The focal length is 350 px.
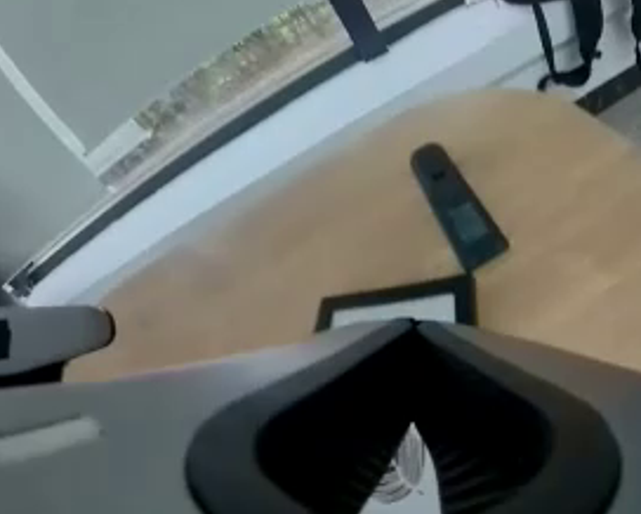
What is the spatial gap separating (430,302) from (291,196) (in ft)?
1.015

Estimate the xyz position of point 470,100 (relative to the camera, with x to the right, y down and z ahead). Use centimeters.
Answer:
(19.9, -20.8, 41.8)

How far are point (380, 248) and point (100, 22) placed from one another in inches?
32.95

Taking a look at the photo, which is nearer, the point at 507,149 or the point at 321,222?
the point at 507,149

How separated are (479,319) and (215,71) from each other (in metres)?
0.947

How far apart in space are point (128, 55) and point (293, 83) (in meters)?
0.430

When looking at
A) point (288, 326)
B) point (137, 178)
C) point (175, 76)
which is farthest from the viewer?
point (137, 178)

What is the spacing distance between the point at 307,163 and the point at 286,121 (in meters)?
0.199

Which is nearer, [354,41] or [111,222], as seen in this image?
[354,41]

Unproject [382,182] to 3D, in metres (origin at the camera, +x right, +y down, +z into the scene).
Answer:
(0.077, -0.092, 0.439)

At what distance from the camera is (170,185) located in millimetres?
1106

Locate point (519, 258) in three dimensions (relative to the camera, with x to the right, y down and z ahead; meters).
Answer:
(0.165, 0.008, 0.273)

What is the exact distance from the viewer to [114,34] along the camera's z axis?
70.9 cm

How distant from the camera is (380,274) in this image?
0.365 m

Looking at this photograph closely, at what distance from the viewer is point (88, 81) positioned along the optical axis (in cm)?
78.7

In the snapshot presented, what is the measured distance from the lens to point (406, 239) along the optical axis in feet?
1.205

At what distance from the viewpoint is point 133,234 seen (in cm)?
105.2

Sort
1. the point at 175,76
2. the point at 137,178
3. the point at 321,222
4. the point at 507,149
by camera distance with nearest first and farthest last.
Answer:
the point at 507,149 < the point at 321,222 < the point at 175,76 < the point at 137,178

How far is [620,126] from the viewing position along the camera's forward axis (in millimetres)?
682

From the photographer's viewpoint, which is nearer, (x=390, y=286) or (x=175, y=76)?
(x=390, y=286)

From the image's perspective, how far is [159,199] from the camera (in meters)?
1.097

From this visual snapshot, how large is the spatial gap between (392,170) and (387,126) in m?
0.104

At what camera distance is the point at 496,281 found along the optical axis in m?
0.278
